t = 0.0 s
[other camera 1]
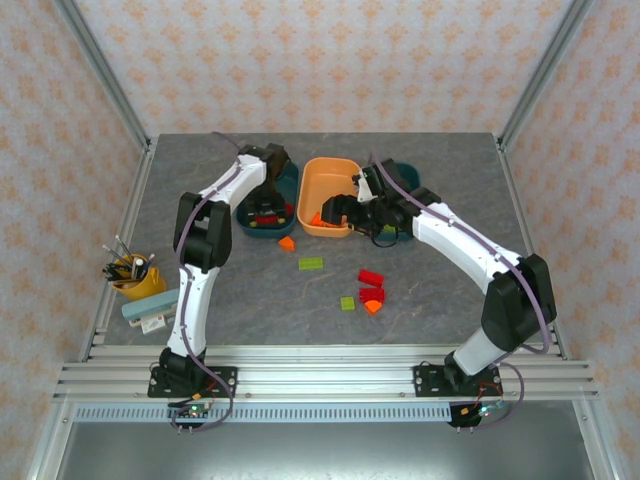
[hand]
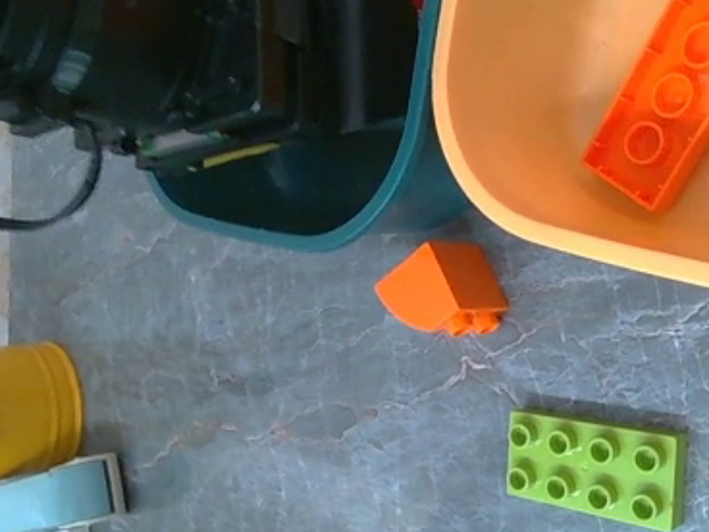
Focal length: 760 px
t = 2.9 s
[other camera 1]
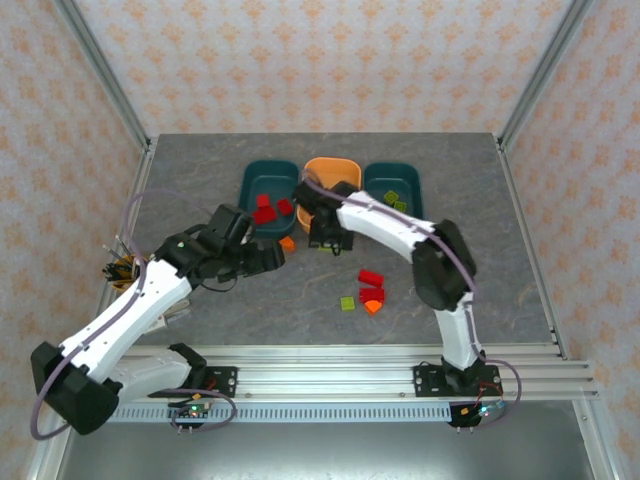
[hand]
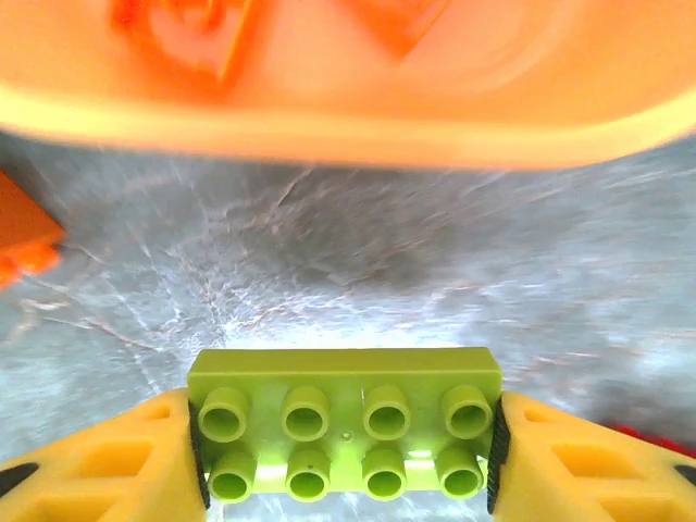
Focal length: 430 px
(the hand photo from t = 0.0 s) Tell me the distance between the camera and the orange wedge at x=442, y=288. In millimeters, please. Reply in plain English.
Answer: Roughly 265 millimetres.
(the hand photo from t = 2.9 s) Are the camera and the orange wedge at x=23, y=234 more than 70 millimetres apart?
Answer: yes
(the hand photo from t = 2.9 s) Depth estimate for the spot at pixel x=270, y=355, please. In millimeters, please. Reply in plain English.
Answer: 88 millimetres.
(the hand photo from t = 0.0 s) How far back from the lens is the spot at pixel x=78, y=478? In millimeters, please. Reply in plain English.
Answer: The spot at pixel x=78, y=478 sits about 459 millimetres away.
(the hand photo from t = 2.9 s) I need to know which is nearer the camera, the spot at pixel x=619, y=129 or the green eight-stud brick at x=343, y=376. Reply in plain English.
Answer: The spot at pixel x=619, y=129 is in front.
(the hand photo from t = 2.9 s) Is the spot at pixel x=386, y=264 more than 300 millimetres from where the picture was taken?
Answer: no
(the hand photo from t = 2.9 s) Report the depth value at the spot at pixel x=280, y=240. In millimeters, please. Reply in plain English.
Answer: Roughly 134 millimetres from the viewpoint.
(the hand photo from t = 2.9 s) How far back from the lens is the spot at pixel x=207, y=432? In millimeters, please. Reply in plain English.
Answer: Somewhere near 80 millimetres.
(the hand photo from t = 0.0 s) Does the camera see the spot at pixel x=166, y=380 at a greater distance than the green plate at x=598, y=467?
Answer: yes
